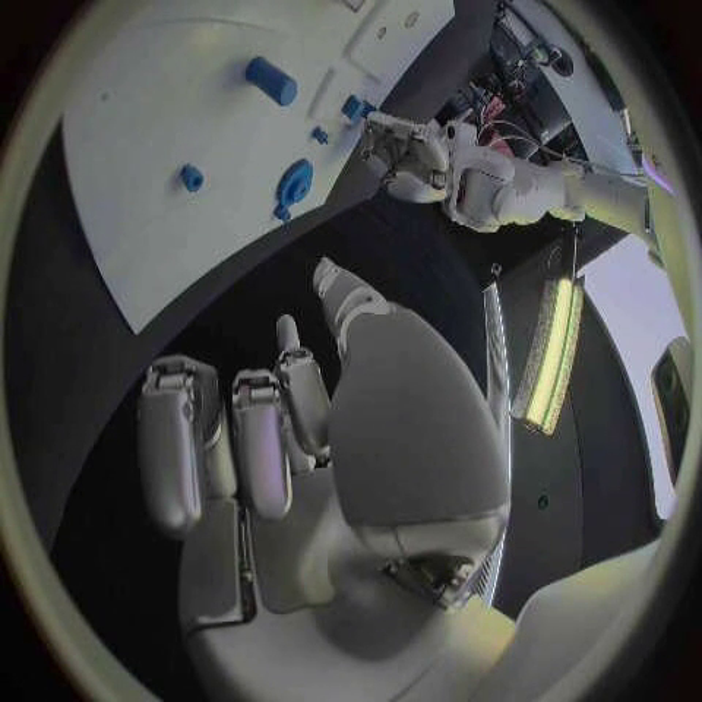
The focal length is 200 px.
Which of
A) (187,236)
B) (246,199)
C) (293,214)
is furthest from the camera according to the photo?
(293,214)

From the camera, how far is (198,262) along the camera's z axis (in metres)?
0.182

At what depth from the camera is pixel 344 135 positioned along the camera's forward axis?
233 mm

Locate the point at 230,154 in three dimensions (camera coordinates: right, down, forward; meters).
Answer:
(-0.096, -0.132, 0.117)

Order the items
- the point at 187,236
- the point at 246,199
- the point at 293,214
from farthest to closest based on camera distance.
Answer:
the point at 293,214, the point at 246,199, the point at 187,236

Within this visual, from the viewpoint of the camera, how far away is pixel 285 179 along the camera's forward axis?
209 mm

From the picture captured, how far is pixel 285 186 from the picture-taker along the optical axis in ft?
0.703

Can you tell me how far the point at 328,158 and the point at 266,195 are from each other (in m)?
0.122

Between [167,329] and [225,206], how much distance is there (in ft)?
0.525

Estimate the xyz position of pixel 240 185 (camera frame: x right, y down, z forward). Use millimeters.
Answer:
(-107, -136, 158)

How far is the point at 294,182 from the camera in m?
0.220

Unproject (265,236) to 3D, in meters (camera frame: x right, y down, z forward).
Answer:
(-0.133, -0.154, 0.294)

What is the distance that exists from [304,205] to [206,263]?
203mm

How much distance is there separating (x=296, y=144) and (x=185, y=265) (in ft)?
0.543

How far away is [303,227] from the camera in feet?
1.336

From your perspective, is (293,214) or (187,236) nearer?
(187,236)

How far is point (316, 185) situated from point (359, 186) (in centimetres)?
24.8

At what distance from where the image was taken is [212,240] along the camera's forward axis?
7.13 inches

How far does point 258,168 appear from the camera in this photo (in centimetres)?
16.1

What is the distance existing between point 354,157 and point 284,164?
20.5 centimetres

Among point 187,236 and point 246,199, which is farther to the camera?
point 246,199

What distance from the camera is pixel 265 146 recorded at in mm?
145

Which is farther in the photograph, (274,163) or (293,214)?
(293,214)
